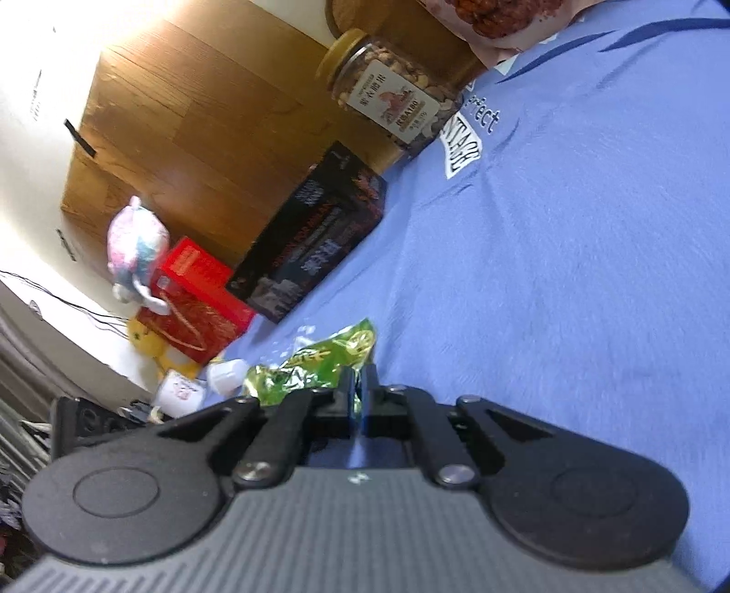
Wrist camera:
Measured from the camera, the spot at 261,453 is 0.06 m away.
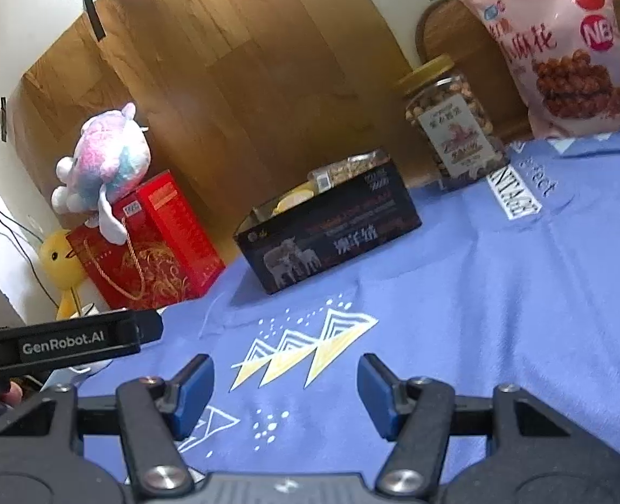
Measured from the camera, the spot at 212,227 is 0.64 m away.
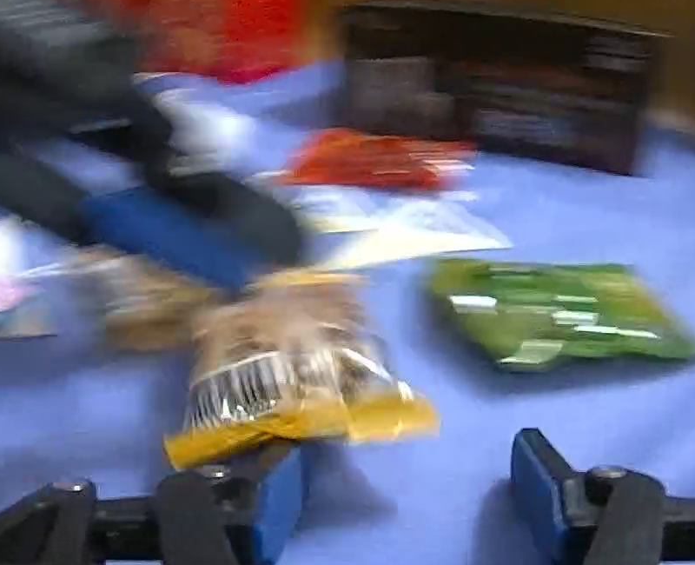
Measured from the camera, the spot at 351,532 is 0.13 m away.
